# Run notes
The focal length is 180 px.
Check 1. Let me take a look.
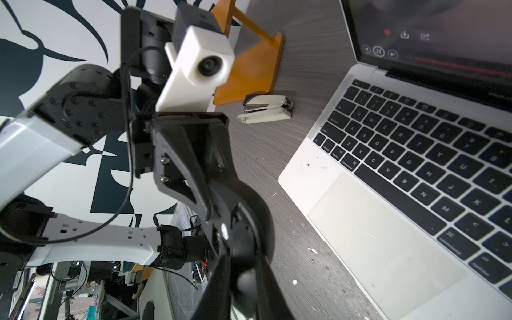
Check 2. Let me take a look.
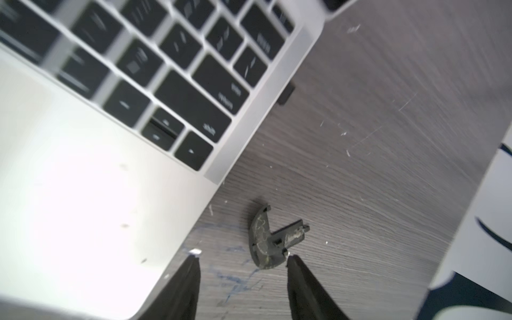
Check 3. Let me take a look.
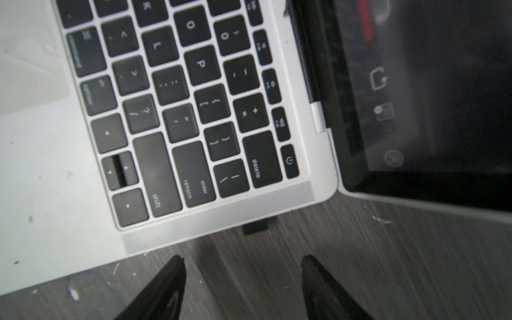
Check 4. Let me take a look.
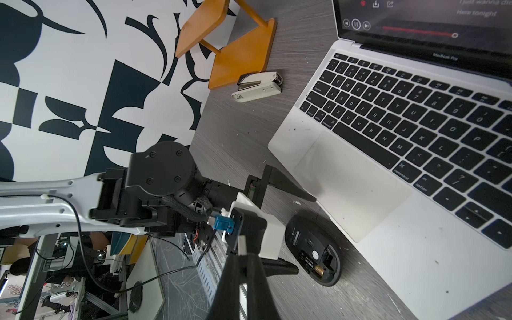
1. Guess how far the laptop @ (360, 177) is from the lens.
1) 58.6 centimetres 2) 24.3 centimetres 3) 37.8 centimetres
2)
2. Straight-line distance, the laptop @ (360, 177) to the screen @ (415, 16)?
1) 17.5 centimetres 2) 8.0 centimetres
1)
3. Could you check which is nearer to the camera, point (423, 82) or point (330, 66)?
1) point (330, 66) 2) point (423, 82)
2)
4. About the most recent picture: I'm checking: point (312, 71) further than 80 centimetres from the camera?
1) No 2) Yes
1)
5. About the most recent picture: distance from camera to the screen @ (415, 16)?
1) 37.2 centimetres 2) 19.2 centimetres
2)
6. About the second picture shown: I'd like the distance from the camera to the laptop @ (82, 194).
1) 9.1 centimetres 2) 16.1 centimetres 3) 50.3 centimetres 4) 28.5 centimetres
1)
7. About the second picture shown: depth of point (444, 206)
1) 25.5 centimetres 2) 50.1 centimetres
1)
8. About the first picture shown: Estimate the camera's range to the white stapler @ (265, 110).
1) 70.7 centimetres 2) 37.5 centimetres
2)
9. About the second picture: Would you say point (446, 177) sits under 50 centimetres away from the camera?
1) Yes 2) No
1)
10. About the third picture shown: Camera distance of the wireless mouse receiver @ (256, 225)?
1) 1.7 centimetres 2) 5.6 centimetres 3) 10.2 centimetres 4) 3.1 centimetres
3)
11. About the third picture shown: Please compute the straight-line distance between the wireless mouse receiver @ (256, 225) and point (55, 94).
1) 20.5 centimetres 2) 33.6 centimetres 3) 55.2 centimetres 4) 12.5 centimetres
4)
